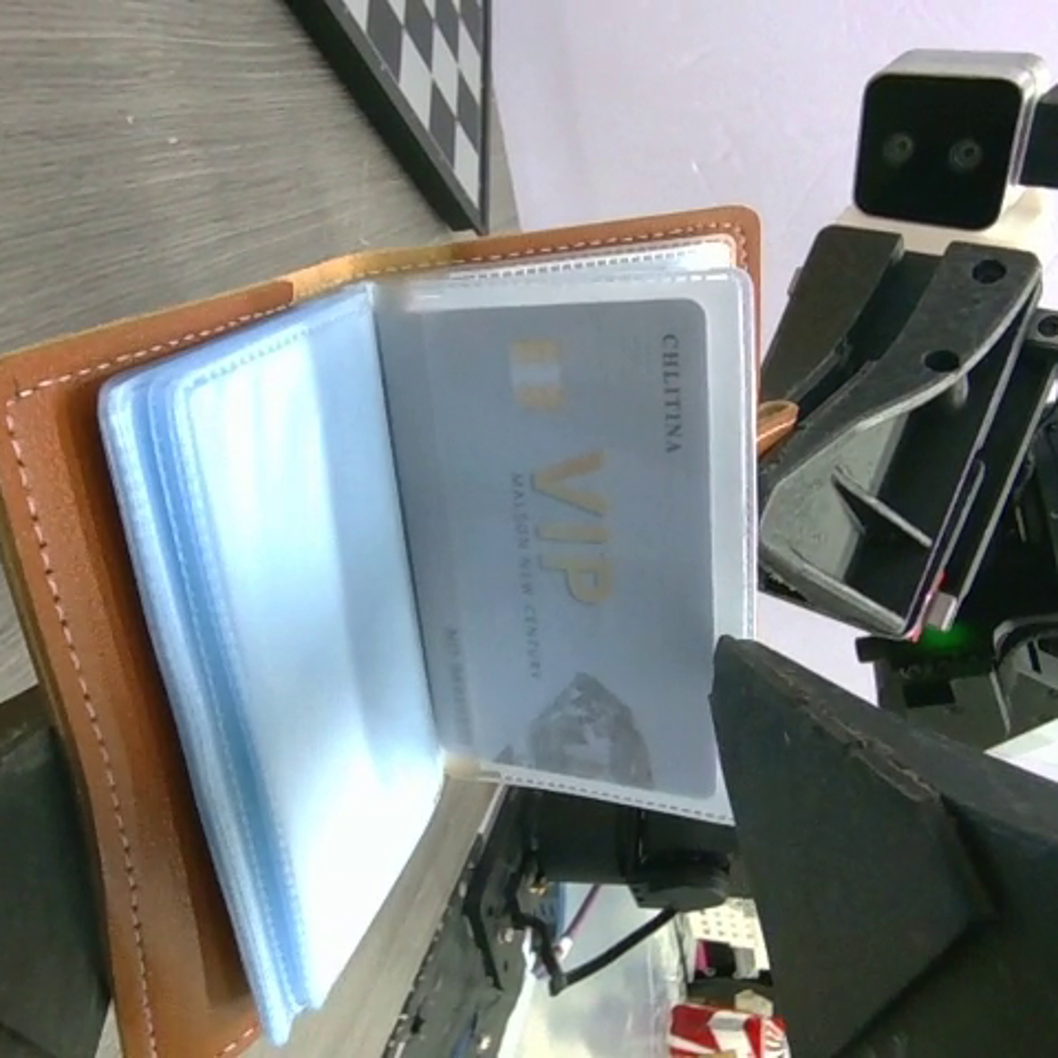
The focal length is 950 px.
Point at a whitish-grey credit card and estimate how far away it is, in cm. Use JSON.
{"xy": [554, 439], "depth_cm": 13.3}
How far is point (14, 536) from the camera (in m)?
0.088
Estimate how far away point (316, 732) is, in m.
0.124
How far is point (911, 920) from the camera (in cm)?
8.4
